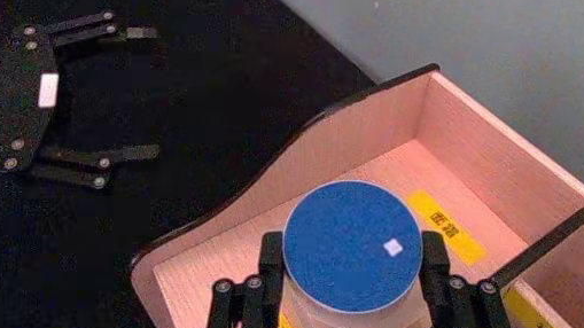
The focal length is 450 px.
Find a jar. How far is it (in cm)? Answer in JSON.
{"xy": [348, 250], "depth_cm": 15.3}
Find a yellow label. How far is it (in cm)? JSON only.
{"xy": [448, 223], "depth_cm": 24.7}
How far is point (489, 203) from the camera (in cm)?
25.4
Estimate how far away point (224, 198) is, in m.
0.356
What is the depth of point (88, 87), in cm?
44.7
